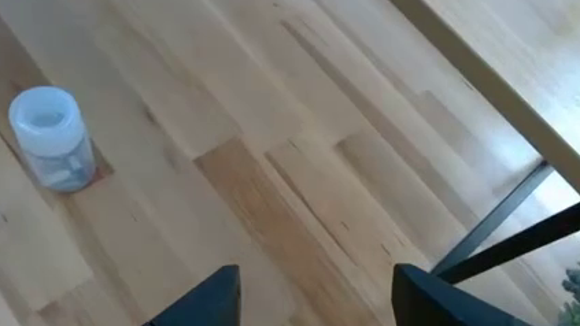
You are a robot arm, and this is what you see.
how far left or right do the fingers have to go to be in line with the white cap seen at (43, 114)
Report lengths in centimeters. Left: 12.9 cm
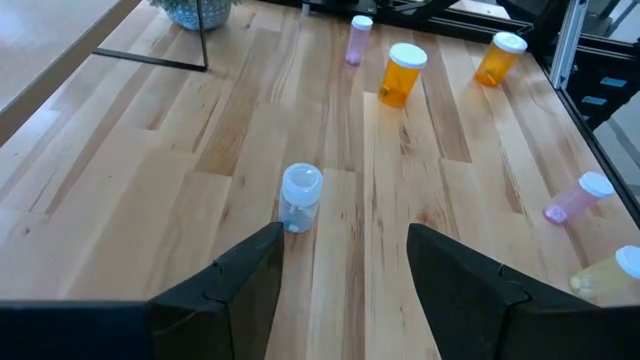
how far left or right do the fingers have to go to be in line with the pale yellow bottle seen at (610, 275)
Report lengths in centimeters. Right: 23.7 cm
